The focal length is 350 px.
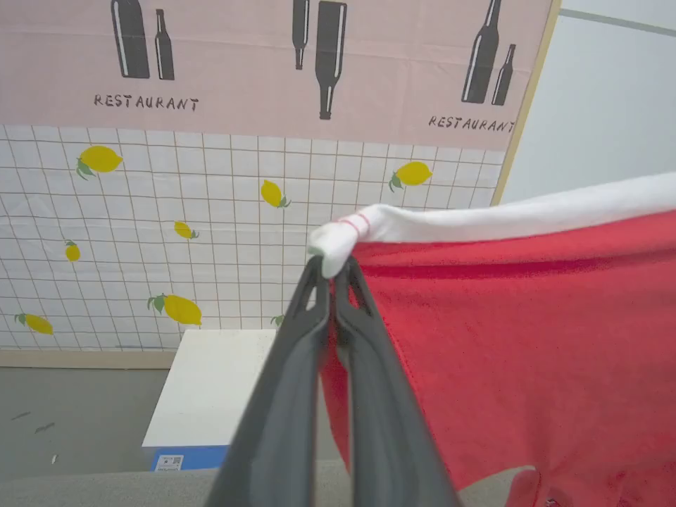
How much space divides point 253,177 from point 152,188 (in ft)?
0.593

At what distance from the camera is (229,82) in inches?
20.81

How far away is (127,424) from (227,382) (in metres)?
0.247

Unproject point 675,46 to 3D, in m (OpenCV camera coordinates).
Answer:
(0.746, -0.457, 0.750)

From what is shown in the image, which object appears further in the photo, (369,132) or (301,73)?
(369,132)

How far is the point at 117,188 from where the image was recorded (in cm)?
58.4

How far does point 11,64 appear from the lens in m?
0.465

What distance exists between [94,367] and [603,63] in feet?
4.404

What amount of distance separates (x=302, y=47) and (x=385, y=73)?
0.139 m

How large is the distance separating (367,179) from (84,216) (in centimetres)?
52.4

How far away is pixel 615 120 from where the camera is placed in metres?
0.825

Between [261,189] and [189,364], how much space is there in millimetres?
387

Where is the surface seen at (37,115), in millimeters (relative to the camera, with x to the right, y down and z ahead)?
(-479, -220, 505)

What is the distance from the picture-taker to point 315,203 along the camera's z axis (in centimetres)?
65.1

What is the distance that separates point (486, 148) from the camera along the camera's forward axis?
2.107ft

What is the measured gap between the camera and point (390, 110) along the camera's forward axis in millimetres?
586

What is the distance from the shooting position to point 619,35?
72.4cm

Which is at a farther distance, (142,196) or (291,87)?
(142,196)

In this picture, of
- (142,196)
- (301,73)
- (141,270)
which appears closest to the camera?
(301,73)

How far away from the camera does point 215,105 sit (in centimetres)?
54.1

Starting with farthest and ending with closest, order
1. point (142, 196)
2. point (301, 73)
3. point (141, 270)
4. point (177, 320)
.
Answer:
1. point (177, 320)
2. point (141, 270)
3. point (142, 196)
4. point (301, 73)

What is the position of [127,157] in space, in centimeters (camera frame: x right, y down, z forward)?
(-35.8, -16.4, 56.0)

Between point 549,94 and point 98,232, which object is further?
point 549,94
